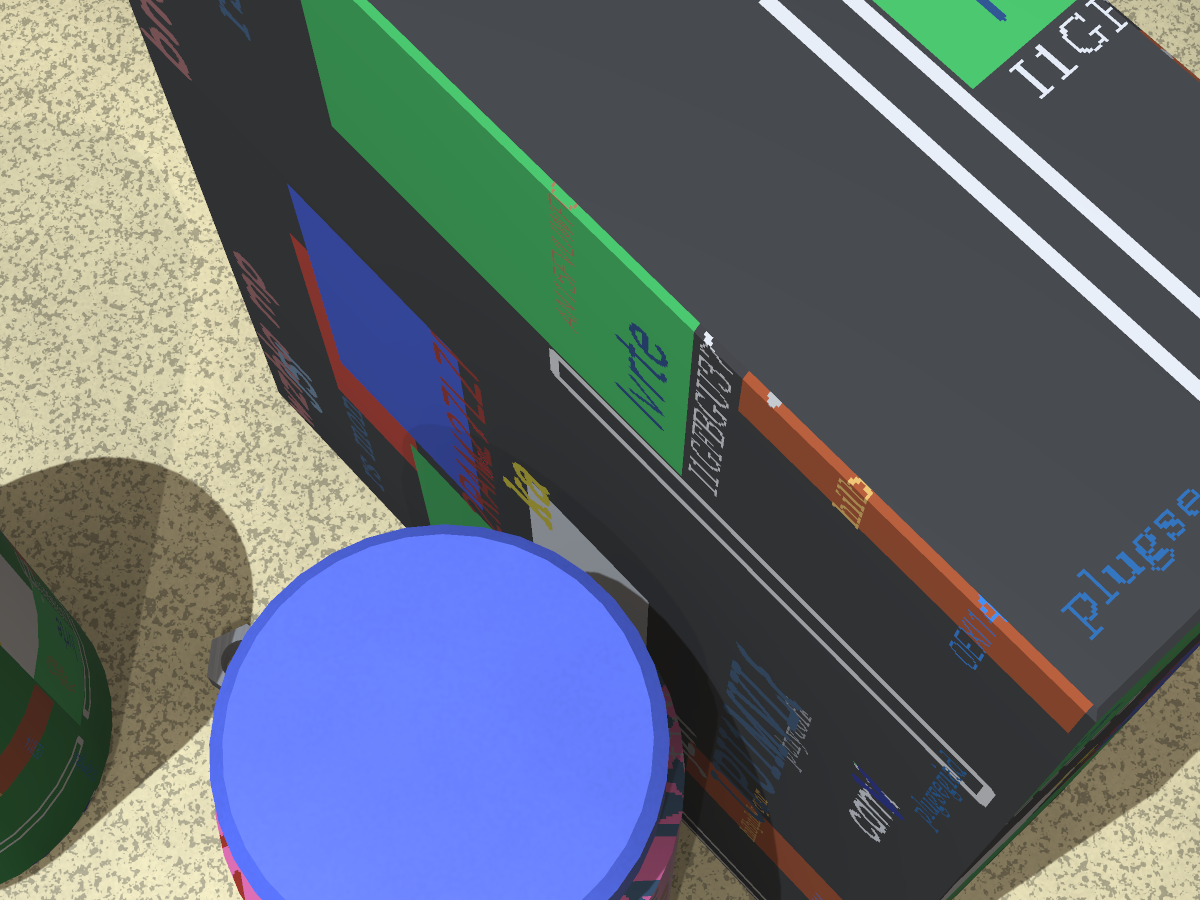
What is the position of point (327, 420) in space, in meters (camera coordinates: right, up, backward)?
(-0.053, 0.006, -0.419)

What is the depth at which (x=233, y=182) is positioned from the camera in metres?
0.335

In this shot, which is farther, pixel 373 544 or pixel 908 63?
pixel 373 544

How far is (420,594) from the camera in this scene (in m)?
0.274

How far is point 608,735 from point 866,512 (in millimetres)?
72

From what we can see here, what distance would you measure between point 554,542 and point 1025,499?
135mm

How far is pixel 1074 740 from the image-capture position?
20.4cm

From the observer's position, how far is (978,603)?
20.0 cm

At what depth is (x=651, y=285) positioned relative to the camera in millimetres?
212

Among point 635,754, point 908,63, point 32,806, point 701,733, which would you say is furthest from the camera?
point 32,806

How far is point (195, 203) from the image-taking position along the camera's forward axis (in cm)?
46.2

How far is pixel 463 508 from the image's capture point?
370 millimetres

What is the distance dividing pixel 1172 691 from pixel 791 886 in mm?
100

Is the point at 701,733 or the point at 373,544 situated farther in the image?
the point at 701,733

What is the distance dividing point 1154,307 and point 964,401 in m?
0.022

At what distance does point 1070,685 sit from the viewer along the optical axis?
0.197 meters

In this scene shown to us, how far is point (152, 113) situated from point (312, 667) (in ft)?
0.760

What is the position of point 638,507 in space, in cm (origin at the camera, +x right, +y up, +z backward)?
(0.5, -0.7, -27.4)

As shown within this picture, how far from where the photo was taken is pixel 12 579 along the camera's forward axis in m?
0.350

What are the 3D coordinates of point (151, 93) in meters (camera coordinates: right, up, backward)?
(-0.098, 0.078, -0.472)

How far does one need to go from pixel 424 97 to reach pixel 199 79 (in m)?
0.088

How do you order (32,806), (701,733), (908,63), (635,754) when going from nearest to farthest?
(908,63), (635,754), (701,733), (32,806)

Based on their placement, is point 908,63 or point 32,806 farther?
point 32,806
